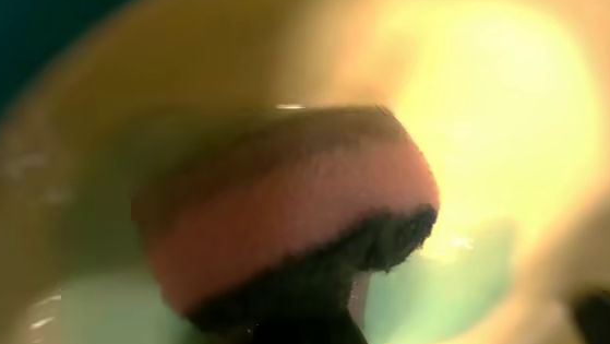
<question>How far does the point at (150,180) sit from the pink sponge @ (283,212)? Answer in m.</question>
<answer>Just about 0.030 m.</answer>
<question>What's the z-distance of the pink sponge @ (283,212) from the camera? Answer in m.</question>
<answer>0.068 m from the camera.</answer>
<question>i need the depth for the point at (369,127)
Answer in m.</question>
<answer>I'd say 0.077 m.</answer>
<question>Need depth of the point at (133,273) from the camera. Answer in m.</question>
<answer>Looks like 0.082 m.</answer>
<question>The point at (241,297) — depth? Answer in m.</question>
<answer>I'd estimate 0.069 m.</answer>
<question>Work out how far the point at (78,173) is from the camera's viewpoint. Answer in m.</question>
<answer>I'd say 0.070 m.</answer>
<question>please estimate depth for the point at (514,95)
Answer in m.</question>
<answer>Roughly 0.085 m from the viewpoint.</answer>
